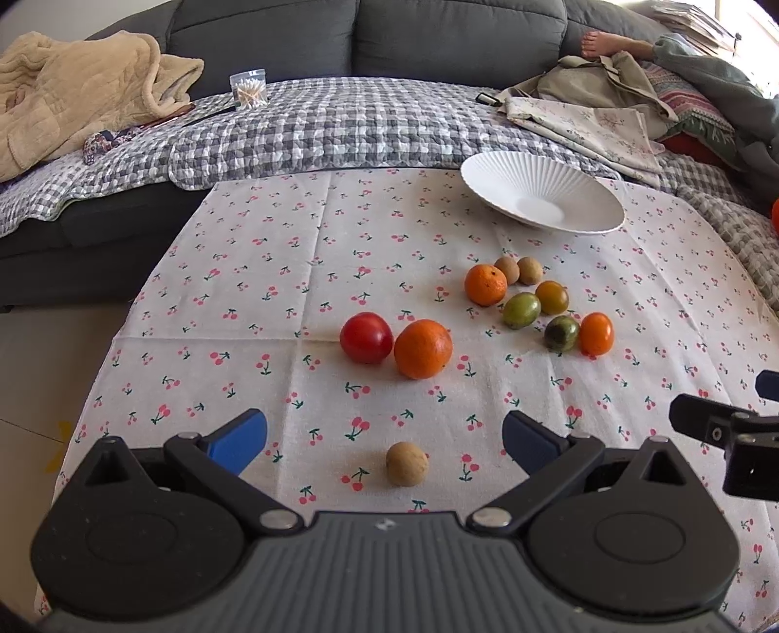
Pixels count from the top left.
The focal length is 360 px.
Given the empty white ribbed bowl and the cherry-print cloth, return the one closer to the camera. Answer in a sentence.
The cherry-print cloth is closest.
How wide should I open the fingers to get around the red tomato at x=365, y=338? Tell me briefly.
Looks like 1.5 in.
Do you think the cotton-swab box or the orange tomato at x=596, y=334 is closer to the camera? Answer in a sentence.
The orange tomato is closest.
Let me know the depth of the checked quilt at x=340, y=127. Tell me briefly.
19.3 in from the camera.
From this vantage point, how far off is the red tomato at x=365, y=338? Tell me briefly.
About 10.1 in from the camera.
